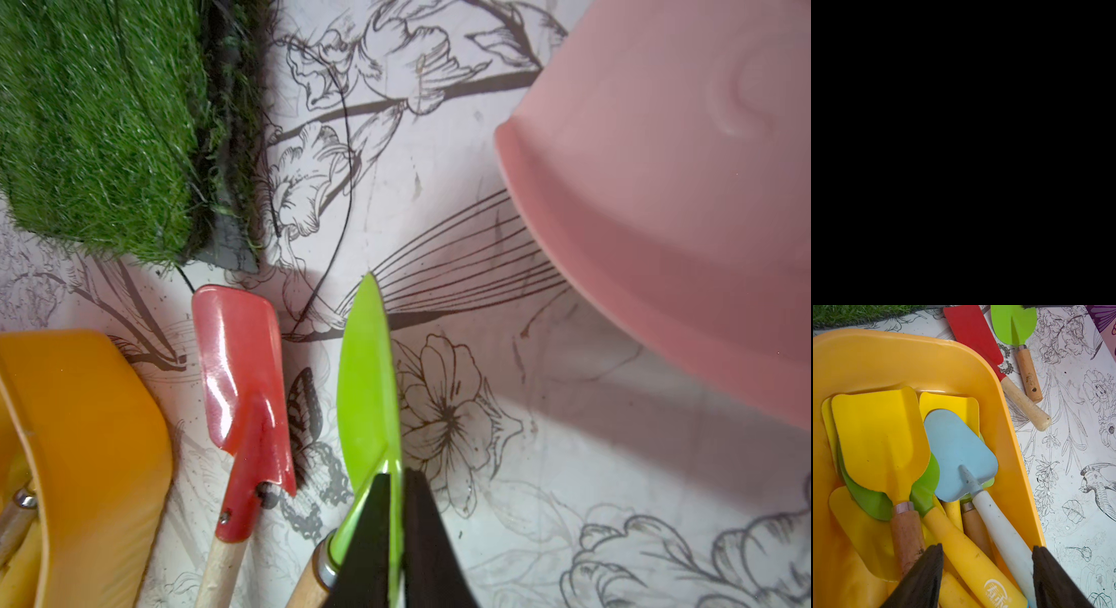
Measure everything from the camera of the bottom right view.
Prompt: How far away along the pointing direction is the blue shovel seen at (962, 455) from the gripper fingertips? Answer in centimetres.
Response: 10.9 centimetres

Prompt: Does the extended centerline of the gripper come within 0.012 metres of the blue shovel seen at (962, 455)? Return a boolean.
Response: False

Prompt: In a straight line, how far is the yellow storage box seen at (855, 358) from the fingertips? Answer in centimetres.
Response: 17.2 centimetres

